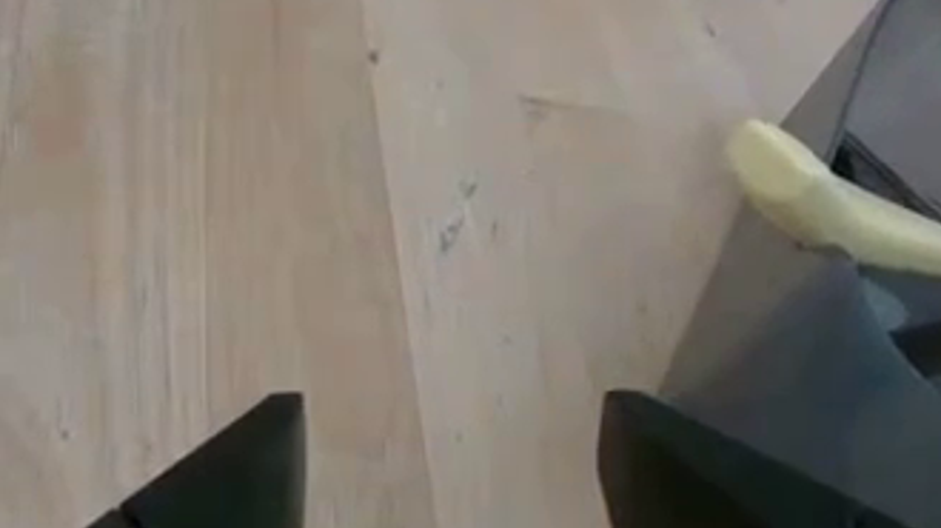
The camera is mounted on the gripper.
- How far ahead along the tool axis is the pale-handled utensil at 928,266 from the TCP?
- Around 3.7 inches to go.
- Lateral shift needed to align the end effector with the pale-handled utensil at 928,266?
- 4.5 inches to the right, roughly.
